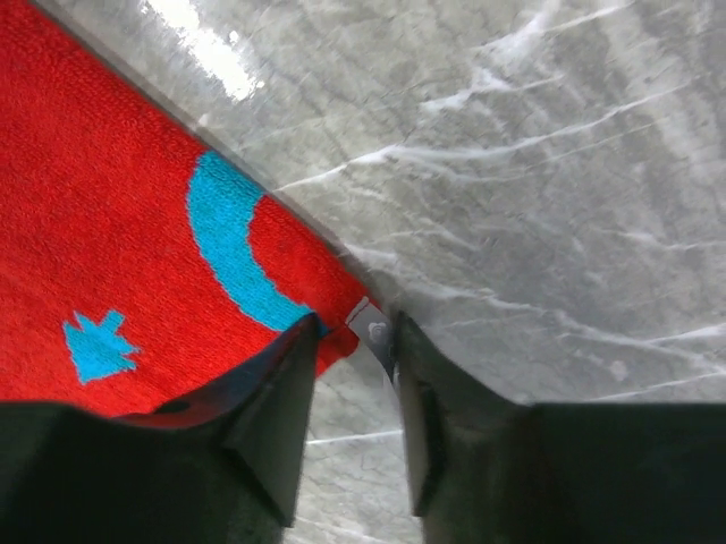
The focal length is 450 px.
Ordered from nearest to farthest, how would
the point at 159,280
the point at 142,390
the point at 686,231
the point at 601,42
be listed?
the point at 601,42, the point at 686,231, the point at 159,280, the point at 142,390

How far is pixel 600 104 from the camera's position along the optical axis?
111 mm

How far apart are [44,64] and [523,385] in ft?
0.574

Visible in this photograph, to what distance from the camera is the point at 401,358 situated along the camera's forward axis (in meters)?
0.109

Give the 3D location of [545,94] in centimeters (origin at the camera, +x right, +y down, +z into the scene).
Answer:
(4.3, -4.4, 11.1)

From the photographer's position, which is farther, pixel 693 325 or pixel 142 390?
pixel 142 390

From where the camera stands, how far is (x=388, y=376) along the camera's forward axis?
159 millimetres

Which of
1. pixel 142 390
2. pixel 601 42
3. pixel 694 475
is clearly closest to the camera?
pixel 694 475

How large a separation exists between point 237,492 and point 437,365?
49 millimetres

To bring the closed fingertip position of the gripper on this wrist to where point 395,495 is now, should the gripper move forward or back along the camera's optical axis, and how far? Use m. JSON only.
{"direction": "forward", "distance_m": 0.046}

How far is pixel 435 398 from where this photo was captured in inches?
3.09

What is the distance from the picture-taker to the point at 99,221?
5.43 inches

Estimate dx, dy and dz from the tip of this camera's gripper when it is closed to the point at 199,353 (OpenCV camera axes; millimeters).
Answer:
(-57, 12, 11)

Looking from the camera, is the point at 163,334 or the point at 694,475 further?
the point at 163,334

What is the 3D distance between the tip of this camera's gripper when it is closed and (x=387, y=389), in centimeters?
3.3

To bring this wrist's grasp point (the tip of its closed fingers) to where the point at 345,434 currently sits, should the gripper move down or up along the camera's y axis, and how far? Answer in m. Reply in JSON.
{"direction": "down", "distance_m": 0.048}

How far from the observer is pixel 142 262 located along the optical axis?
144 mm

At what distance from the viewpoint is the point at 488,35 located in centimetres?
10.6

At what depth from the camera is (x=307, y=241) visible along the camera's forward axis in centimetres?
13.6

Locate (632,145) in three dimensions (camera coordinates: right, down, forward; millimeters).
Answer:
(68, -32, 115)

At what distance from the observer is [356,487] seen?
19.6cm

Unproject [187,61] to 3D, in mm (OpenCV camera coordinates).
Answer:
(-48, -55, 116)

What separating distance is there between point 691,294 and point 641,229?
0.029 m

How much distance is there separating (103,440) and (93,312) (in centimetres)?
14.1

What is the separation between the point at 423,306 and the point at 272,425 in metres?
0.076

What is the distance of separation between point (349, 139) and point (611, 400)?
0.132 metres

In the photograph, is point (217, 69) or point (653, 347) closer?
point (217, 69)
